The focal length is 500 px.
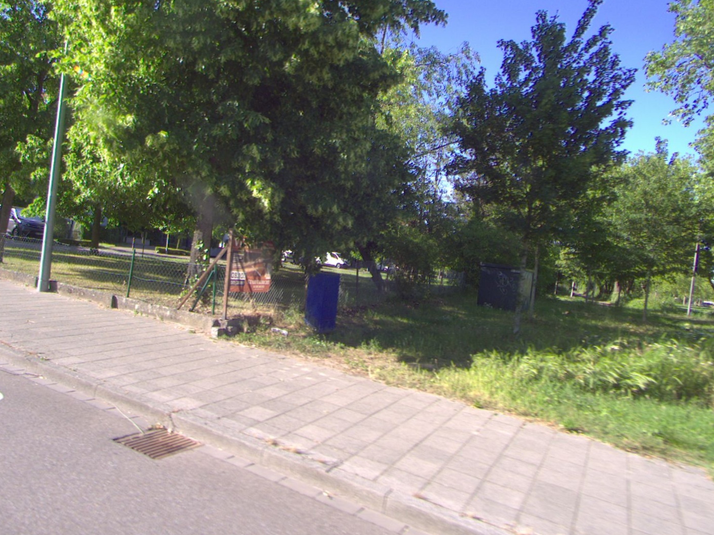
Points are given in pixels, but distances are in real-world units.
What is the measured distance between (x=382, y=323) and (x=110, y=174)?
6023 mm

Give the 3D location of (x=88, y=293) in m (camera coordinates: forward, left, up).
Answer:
(9.02, 5.02, -0.46)

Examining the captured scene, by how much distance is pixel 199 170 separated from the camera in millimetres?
7030

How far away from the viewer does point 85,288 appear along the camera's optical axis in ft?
31.9

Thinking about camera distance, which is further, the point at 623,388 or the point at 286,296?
the point at 286,296

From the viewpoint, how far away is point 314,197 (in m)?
7.92

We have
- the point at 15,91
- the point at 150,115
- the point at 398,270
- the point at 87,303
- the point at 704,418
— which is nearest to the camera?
the point at 704,418

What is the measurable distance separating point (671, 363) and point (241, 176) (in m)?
6.07

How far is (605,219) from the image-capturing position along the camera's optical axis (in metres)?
22.1

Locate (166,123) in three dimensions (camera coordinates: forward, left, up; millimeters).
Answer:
(7126, 2774, 2015)

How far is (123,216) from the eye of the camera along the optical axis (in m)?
24.7

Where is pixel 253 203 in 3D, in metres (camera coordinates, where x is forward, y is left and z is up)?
(7.74, 1.62, 0.96)

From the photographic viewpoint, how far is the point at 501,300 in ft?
65.1

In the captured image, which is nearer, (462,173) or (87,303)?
(87,303)

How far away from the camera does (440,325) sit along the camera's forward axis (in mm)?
12156

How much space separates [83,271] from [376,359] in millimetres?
9549

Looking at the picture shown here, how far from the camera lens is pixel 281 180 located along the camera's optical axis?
801 centimetres

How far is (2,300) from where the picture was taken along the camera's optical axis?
811cm

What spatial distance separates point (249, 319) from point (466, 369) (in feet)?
11.2

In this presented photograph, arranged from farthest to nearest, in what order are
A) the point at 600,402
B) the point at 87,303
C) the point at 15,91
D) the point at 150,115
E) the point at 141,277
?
1. the point at 141,277
2. the point at 15,91
3. the point at 87,303
4. the point at 150,115
5. the point at 600,402

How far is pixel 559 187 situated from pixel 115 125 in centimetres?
745

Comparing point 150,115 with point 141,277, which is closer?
point 150,115

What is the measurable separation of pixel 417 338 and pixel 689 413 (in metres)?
4.20
